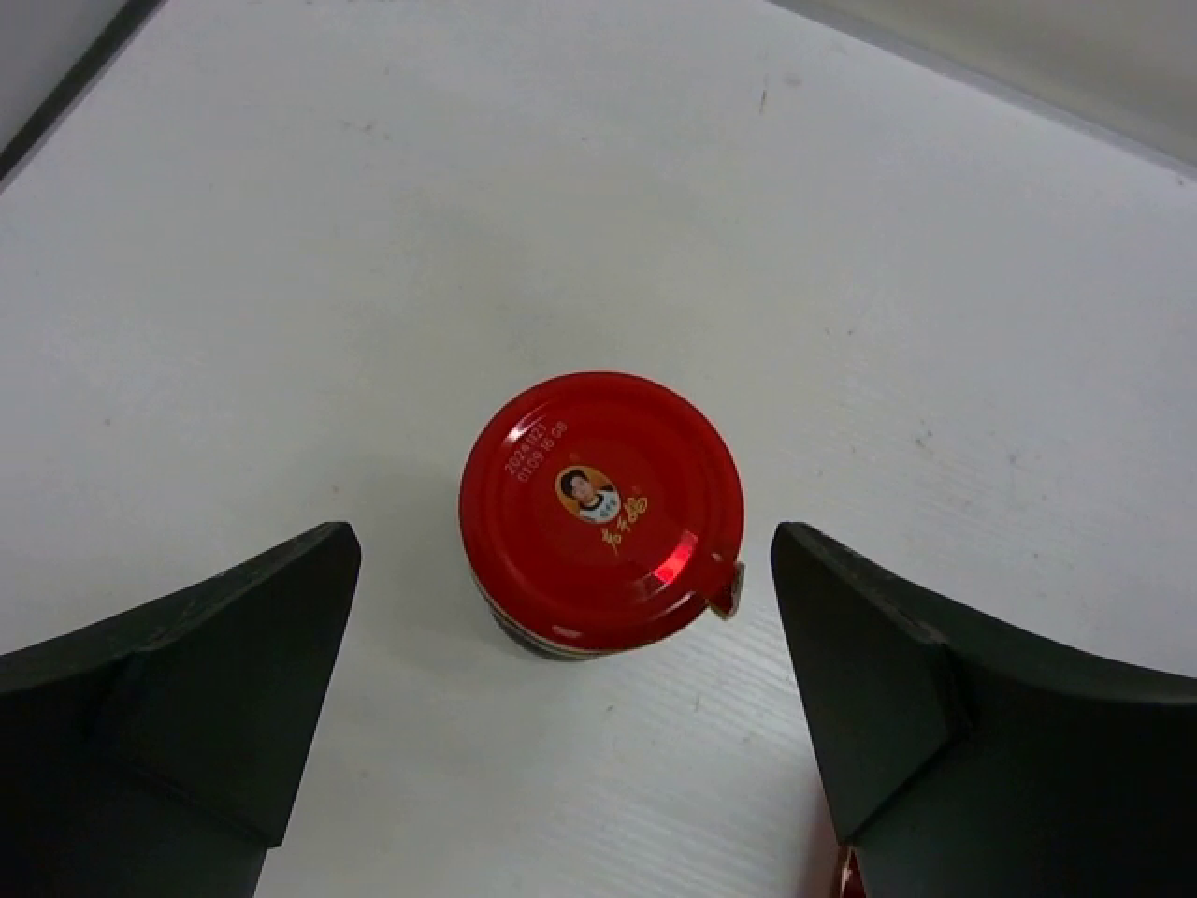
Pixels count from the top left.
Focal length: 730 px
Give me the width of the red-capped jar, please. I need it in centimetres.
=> 6 centimeters
